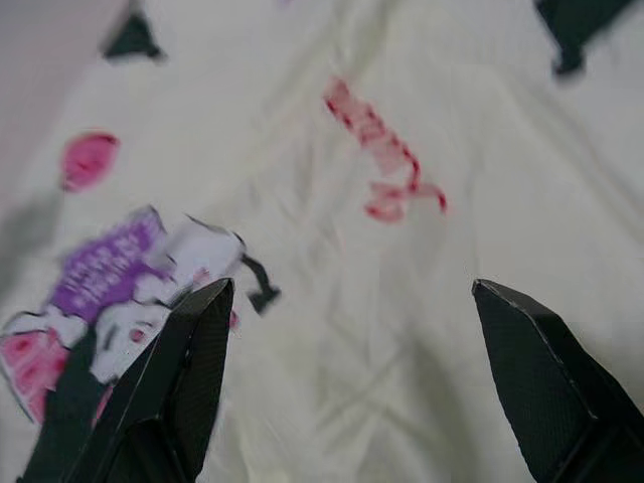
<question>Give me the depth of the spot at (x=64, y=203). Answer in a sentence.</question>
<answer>The range from the camera to the spot at (x=64, y=203) is 34.8 centimeters.</answer>
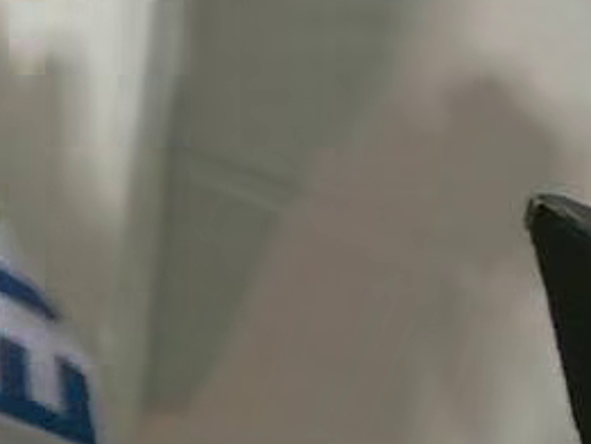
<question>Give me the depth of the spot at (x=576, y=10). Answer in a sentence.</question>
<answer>The range from the camera to the spot at (x=576, y=10) is 15.2 centimeters.</answer>
